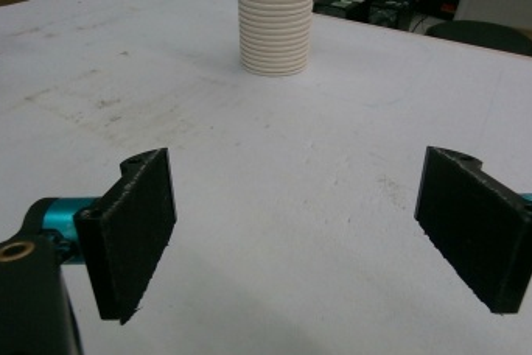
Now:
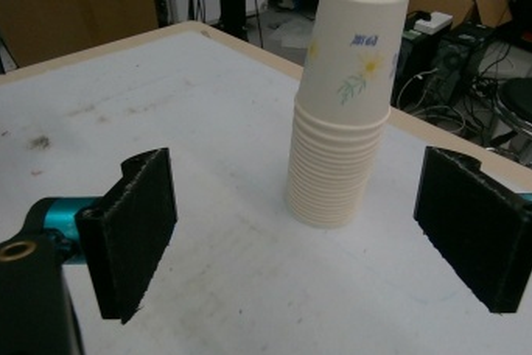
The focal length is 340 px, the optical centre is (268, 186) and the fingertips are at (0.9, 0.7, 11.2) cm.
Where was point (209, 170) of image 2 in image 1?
[165, 55]
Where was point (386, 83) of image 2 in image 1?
out of view
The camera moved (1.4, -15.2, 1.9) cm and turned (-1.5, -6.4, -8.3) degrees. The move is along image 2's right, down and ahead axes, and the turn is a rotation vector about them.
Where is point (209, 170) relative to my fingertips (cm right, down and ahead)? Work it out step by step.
In image 1: (165, 55)
Lens distortion: small
With the camera's turn undone = (165, 55) rotated by (1.5, 6.4, 8.3) degrees = (224, 37)
Shift in y = 37 - 170 = -133 px
Pixels from centre = 37 - 186 = -149 px
Depth = (focal length * move down - pixels from centre * move ahead) / shift = (340 * (-15.2) - (-149) * 1.9) / (-133) = (-5168 - (-283.1)) / (-133) = -4884.9 / (-133) = 36.7 cm
Right of the camera = (x - centre x) * depth / focal length = (209 - 268) * 36.7 / 340 = -6.4 cm
Down from the camera = (y - centre y) * depth / focal length = (170 - 186) * 36.7 / 340 = -1.7 cm
From the fingertips = (right, down, depth) - fingertips = (-6.4, -1.7, 36.7) - (0.9, 0.7, 11.2) = (-7.3, -2.4, 25.5) cm
Would closing now pinch that exact spot? no
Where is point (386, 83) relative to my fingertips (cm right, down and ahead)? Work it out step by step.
In image 1: out of view, so can't triangulate
Depth ≈ 22.1 cm
Right of the camera = (x - centre x) * depth / focal length = (386 - 268) * 22.1 / 340 = 7.7 cm
Down from the camera = (y - centre y) * depth / focal length = (83 - 186) * 22.1 / 340 = -6.7 cm
From the fingertips = (right, down, depth) - fingertips = (7.7, -6.7, 22.1) - (0.9, 0.7, 11.2) = (6.8, -7.4, 10.9) cm
Would closing now pinch that exact spot? no
